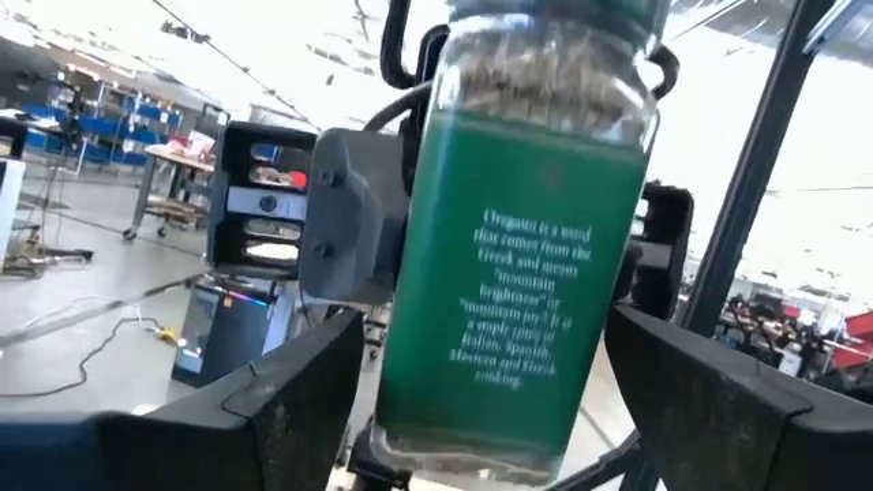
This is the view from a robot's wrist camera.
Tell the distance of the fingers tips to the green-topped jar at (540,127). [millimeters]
around 50mm
